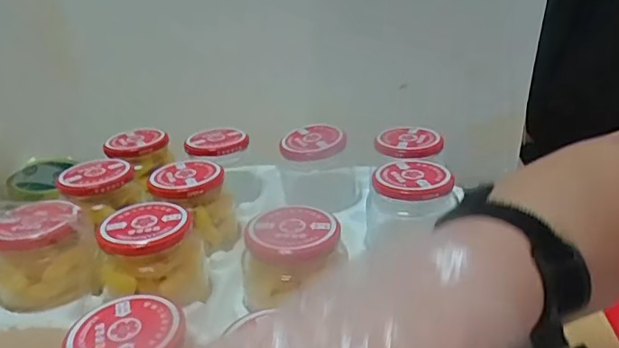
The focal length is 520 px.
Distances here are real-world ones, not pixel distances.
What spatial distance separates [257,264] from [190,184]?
0.412 feet

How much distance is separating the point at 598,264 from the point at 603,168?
0.190 ft

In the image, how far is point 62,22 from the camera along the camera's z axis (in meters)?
0.69

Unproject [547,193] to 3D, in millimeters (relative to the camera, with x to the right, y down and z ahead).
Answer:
(143, 12, 314)

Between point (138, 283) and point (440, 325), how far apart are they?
271mm

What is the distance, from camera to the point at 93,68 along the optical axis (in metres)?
0.74

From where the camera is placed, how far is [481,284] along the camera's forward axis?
0.20 metres

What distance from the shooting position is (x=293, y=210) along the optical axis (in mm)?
413

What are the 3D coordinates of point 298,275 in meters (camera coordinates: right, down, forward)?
(-0.008, 0.073, 0.378)

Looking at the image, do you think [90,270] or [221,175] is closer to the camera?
[90,270]

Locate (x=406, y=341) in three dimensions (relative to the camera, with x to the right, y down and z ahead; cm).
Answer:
(3.4, 5.9, 18.4)

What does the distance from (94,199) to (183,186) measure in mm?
96

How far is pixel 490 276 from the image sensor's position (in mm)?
202

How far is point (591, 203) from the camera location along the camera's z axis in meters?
0.30

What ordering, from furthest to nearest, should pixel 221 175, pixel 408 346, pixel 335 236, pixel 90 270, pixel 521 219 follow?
pixel 221 175 → pixel 90 270 → pixel 335 236 → pixel 521 219 → pixel 408 346

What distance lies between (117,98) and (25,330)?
0.46 metres

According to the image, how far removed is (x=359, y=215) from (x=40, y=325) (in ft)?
1.00

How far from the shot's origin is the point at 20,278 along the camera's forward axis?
410 mm

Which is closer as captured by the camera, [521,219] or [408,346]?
[408,346]

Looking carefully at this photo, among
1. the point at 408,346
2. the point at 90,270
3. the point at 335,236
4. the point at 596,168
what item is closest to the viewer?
the point at 408,346

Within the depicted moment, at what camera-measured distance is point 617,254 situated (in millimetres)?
292

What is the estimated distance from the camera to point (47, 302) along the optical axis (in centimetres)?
41.6

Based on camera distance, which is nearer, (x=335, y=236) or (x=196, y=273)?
(x=335, y=236)
